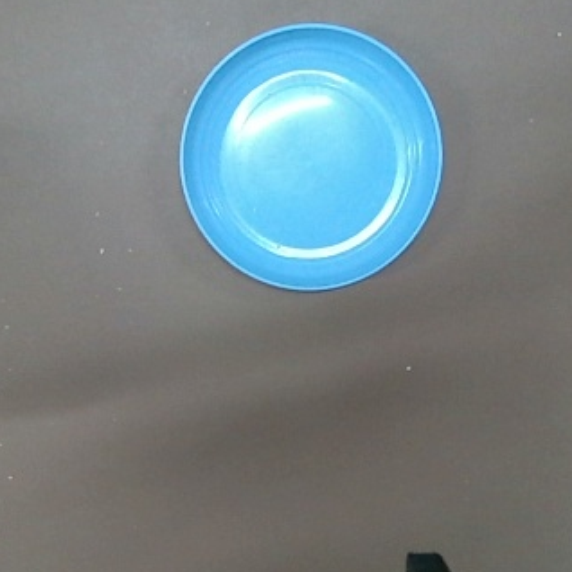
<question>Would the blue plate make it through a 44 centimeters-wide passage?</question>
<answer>Yes.</answer>
